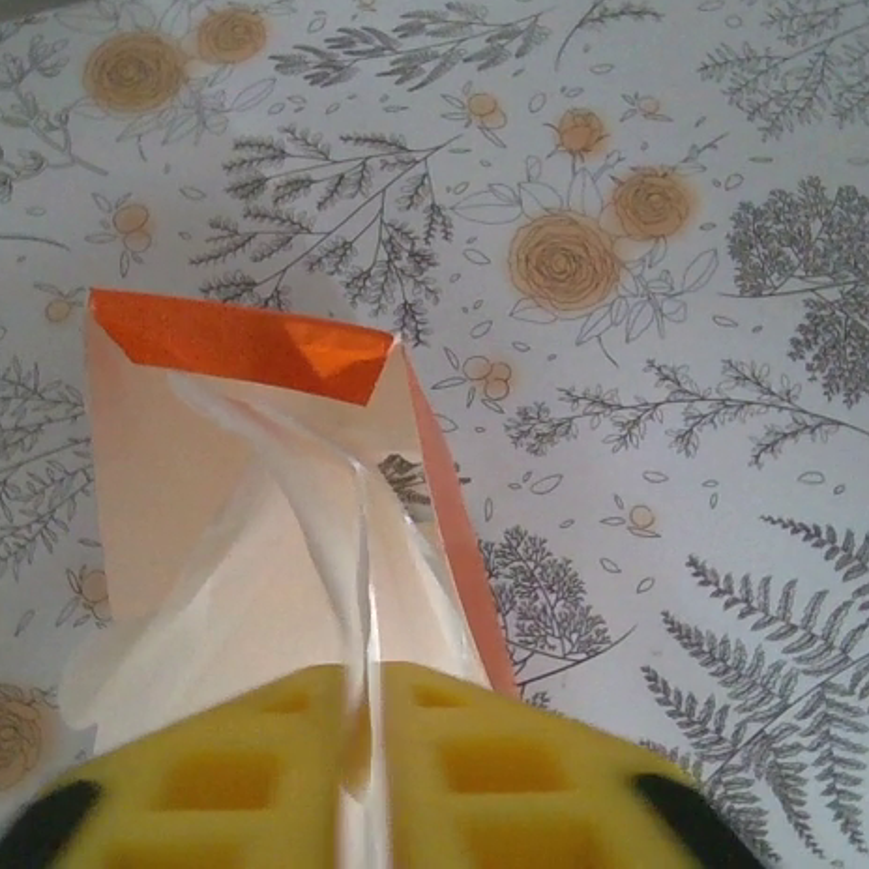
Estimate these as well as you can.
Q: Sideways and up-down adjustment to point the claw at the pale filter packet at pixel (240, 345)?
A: Left: 1.9 centimetres / up: 3.3 centimetres
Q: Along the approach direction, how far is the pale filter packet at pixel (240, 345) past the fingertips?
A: Approximately 4.1 centimetres
